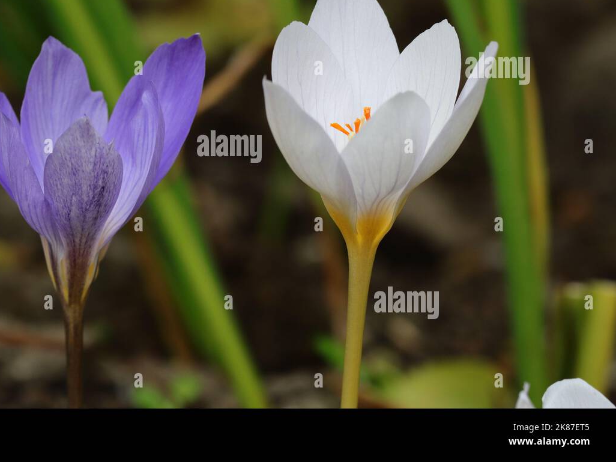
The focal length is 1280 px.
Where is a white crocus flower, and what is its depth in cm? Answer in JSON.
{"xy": [366, 121], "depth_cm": 24.7}
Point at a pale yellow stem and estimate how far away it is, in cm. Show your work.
Pixel: (356, 313)
Edge pixels: (348, 407), (362, 238)
Apparent span = sqrt((362 - 348)^2 + (407 - 238)^2) = 170 px
True span: about 3.1 cm
Depth = focal length * true span / apparent span = 1280 * 3.1 / 170 = 23.3 cm
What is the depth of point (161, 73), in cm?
23.6
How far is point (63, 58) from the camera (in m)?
0.25
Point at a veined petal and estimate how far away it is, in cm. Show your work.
Pixel: (134, 149)
Edge pixels: (103, 246), (143, 77)
Apparent span = sqrt((143 - 103)^2 + (246 - 77)^2) = 174 px
True span: about 3.3 cm
Depth = focal length * true span / apparent span = 1280 * 3.3 / 174 = 24.3 cm
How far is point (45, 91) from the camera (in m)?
0.25
